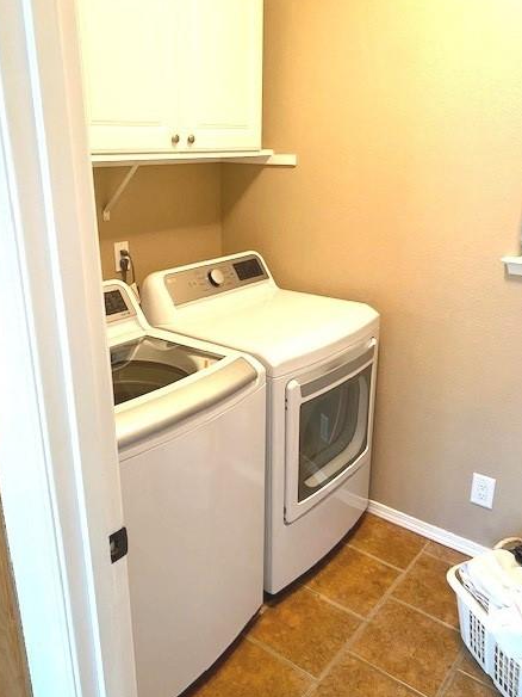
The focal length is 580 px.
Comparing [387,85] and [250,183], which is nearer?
[387,85]

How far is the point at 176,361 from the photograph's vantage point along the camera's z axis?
1.71 m

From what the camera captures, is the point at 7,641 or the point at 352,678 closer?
the point at 7,641

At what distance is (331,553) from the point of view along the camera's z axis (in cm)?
226

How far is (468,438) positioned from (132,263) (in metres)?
1.43

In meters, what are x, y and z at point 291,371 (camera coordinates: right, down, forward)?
(0.09, 0.07, 1.74)

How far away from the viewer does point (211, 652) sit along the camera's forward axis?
169 centimetres

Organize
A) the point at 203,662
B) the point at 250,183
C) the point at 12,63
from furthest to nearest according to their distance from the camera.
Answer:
the point at 250,183
the point at 203,662
the point at 12,63

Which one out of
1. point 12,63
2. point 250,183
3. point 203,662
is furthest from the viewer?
point 250,183

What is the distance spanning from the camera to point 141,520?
1.36 meters

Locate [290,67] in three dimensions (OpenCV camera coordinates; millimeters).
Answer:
(110, -1058, 2216)

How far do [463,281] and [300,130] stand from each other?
84cm

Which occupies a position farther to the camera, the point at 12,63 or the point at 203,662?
the point at 203,662

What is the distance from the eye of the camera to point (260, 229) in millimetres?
2491

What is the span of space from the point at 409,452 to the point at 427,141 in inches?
45.6

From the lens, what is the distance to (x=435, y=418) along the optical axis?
7.24 ft

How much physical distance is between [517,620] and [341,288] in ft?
4.23

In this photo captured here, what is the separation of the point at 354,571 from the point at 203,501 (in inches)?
36.6

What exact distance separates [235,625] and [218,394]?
0.79m

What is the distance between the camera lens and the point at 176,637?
1.54m

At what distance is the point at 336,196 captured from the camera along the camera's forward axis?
2232 millimetres

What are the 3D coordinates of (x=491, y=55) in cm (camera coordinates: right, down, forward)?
(70, -89, 179)

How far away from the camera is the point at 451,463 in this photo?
7.24 ft
